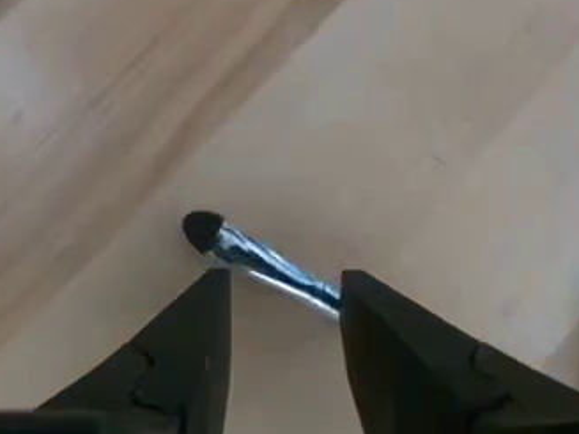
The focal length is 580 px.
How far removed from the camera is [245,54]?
117 mm

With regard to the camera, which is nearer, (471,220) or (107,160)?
(107,160)

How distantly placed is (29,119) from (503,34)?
0.104m

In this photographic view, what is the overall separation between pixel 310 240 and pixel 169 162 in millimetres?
34

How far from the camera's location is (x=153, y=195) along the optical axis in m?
0.113

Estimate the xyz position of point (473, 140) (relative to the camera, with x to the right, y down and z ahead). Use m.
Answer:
(0.041, -0.017, 0.131)

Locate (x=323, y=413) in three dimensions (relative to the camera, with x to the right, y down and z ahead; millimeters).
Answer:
(7, 42, 124)

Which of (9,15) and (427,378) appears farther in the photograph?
(9,15)

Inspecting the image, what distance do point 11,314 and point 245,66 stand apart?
0.068 metres

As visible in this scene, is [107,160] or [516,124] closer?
[107,160]

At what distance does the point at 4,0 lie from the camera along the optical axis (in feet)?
0.344

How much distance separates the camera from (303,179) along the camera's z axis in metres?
0.121

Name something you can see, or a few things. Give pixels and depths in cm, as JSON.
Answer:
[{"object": "thin makeup brush", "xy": [261, 259], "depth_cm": 11.8}]

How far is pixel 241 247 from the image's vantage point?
0.385 ft

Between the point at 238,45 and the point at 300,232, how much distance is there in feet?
0.135

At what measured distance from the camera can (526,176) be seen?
0.443 feet

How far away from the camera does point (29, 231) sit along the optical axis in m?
0.107

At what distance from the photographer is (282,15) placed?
11.9 cm
